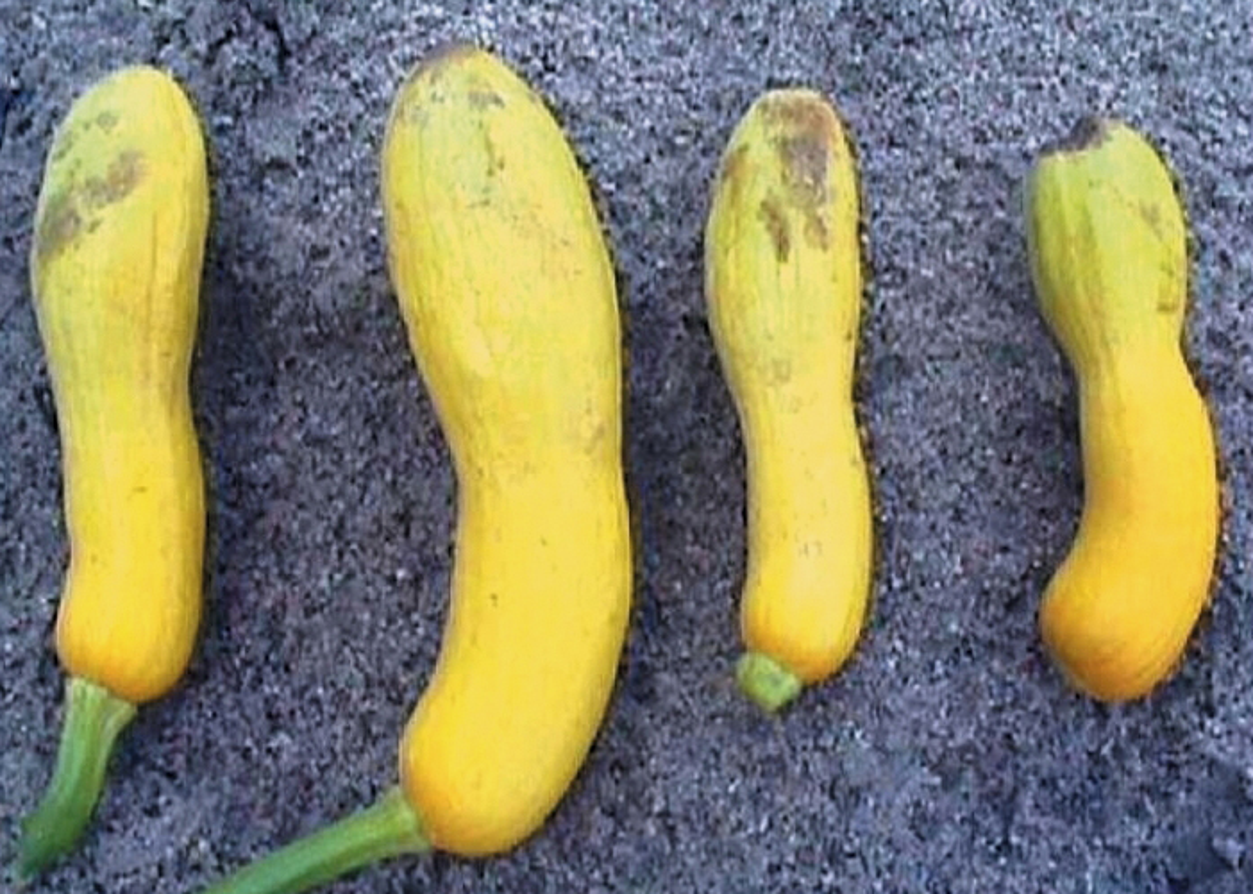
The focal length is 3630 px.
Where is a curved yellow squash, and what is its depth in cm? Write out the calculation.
Position in the image: (120, 412)
Edges: (67, 846), (131, 68)
Span in pixels = sqrt((131 - 67)^2 + (846 - 68)^2) = 781 px
Real span: about 22.0 cm
Distance from the camera = focal length * real span / span in pixels = 3630 * 22.0 / 781 = 102.3 cm
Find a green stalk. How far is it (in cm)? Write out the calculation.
Position in the image: (74, 775)
Edges: (34, 875), (106, 689)
Span in pixels = sqrt((106 - 34)^2 + (875 - 689)^2) = 199 px
Real span: about 5.6 cm
Distance from the camera = focal length * real span / span in pixels = 3630 * 5.6 / 199 = 102.2 cm
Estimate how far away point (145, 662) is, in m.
1.013
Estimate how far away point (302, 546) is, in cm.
106.3
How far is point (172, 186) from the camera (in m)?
1.032
